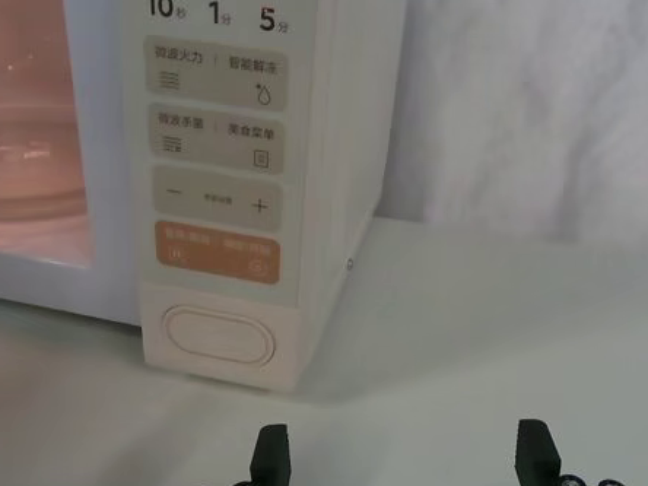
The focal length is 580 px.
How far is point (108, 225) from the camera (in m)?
0.277
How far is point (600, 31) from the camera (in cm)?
52.5
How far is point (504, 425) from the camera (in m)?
0.309
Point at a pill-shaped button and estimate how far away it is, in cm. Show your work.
Pixel: (218, 334)
Edges: (163, 324), (273, 347)
Apparent span = √((273 − 163)² + (347 − 324)²) = 112 px
Actual span ≈ 5.6 cm
Depth = focal length × actual span ÷ apparent span = 580 × 5.6 ÷ 112 = 29.0 cm
